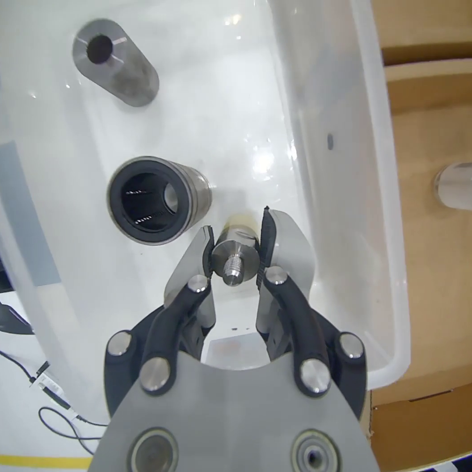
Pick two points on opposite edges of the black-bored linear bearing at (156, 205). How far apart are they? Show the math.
Real size: about 5.0 cm
Edge pixels: (145, 244), (169, 161)
Size in the image = sqrt((169 - 145)^2 + (244 - 161)^2) = 86 px
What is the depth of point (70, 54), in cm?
16.6
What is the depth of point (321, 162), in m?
0.150
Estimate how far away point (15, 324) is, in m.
0.492
